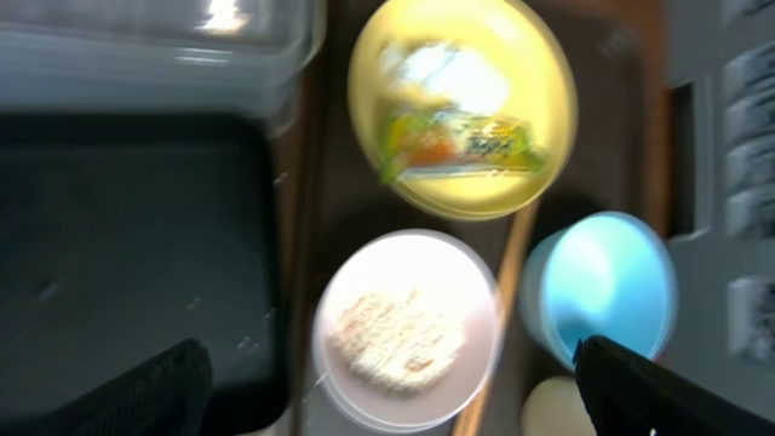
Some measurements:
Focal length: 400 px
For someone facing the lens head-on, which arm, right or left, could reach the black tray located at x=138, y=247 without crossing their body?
Right
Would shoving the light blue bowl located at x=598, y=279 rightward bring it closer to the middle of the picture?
No
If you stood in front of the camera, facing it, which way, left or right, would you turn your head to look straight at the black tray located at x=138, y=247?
Right
